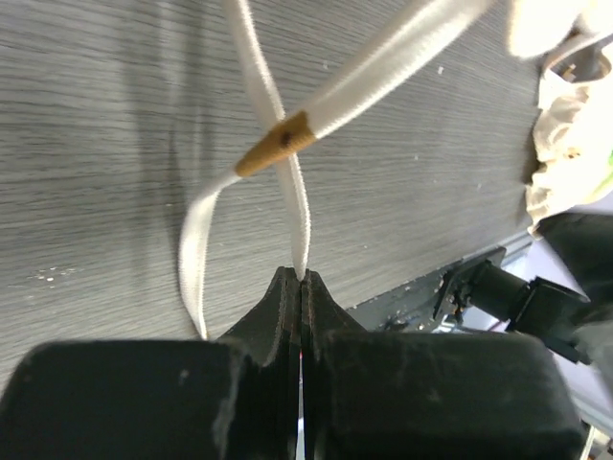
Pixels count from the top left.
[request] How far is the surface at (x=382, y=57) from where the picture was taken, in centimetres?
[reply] 8.6 cm.
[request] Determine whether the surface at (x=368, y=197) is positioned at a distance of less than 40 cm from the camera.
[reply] Yes.
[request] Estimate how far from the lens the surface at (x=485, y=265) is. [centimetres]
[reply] 50.7 cm.
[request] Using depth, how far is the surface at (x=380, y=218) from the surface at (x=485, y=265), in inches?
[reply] 11.6 in.
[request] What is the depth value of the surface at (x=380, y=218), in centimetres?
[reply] 28.5 cm.
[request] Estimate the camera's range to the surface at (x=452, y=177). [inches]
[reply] 13.7 in.
